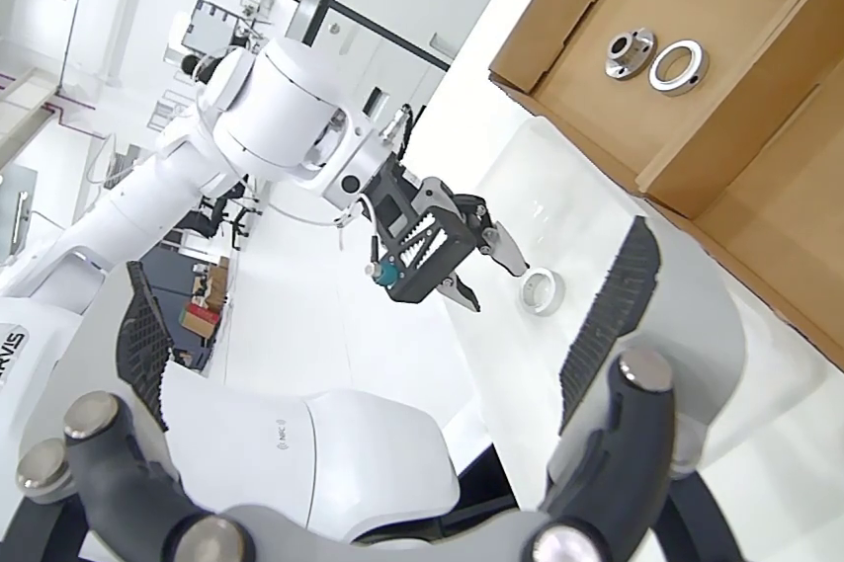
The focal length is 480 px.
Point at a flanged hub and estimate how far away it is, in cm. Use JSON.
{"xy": [629, 52], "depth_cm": 47.4}
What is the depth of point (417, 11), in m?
1.029
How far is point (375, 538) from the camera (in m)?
0.513
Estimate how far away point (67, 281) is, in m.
0.526
